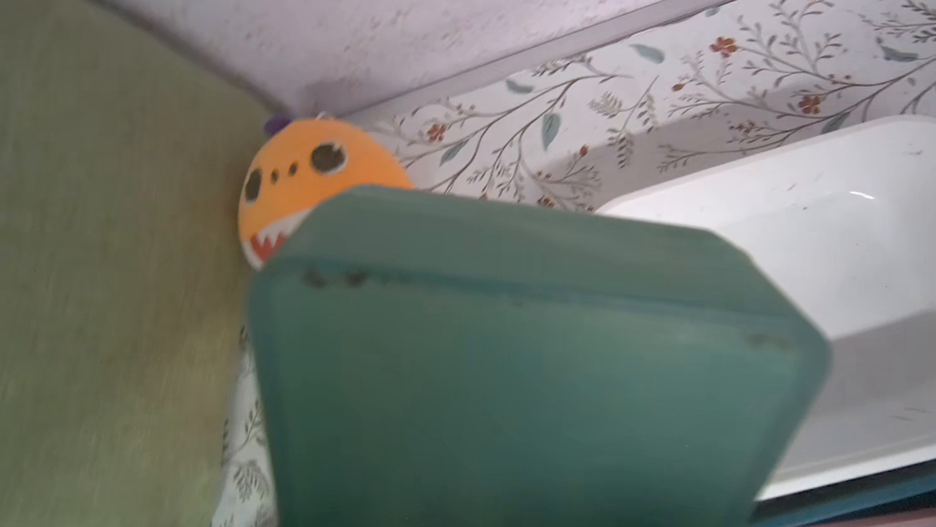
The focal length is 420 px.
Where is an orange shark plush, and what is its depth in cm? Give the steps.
Pixel: (318, 157)
Edge pixels: (238, 214), (375, 141)
Size in pixels = sqrt((375 - 238)**2 + (214 - 141)**2) = 155 px
True size ~ 9.4 cm
Depth = focal length * true size / size in pixels = 420 * 9.4 / 155 = 25.5 cm
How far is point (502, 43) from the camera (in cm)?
36.3
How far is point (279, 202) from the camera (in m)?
0.246
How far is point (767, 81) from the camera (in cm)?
31.4
